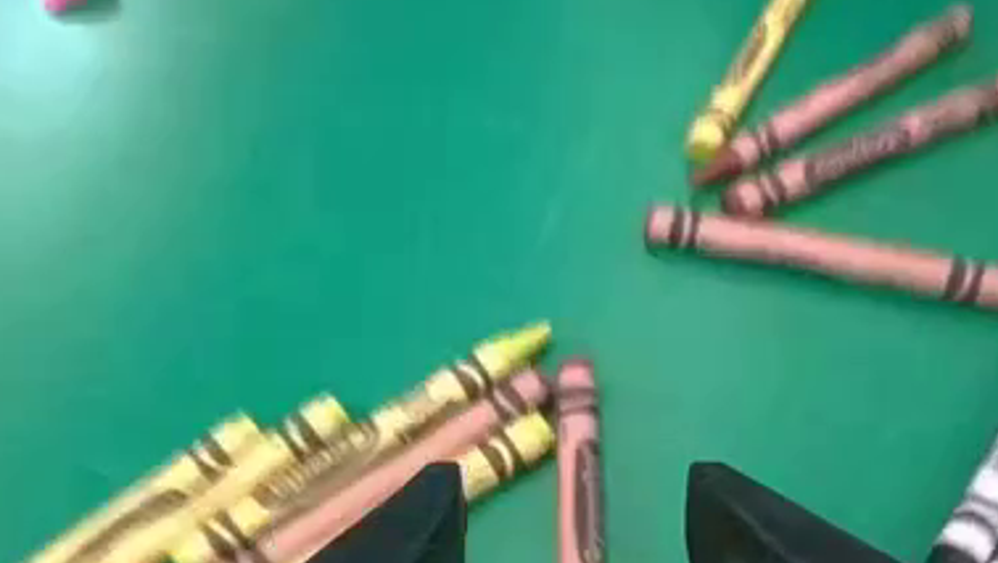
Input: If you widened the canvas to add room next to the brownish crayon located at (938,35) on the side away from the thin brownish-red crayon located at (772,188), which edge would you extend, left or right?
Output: Right.
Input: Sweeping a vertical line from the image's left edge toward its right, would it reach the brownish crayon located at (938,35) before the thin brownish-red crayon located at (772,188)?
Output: No.
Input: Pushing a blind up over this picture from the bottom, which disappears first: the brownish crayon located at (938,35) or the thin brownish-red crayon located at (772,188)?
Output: The thin brownish-red crayon.
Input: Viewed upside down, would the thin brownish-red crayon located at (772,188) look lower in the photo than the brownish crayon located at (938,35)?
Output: No.
